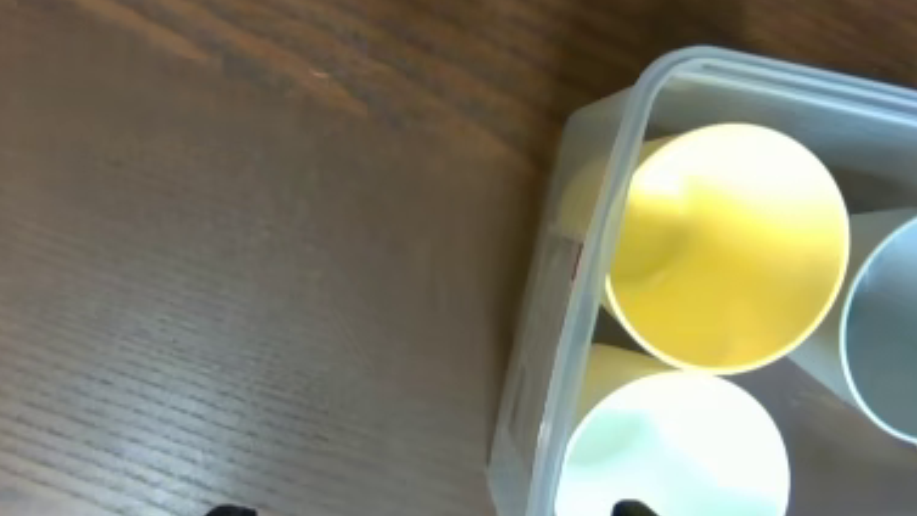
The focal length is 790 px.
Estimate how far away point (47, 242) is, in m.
0.295
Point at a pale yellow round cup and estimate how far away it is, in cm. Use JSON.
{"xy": [733, 242], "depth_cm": 28.4}
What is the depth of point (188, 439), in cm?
31.1
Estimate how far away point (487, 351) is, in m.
0.322
